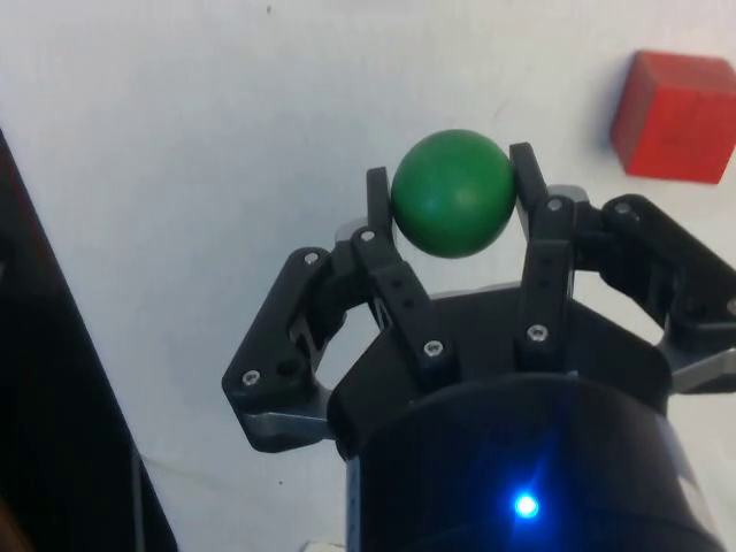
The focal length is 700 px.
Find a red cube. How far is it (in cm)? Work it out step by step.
Position in the image: (675, 117)
Edges: (668, 180), (682, 54)
Size in the image = √((682 - 668)² + (180 - 54)²) = 127 px
Physical size ≈ 6.7 cm
Distance = focal length · physical size / size in the image = 700 · 6.7 / 127 = 36.9 cm
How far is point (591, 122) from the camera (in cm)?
40.0
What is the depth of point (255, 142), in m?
0.427
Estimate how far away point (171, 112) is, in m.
0.420
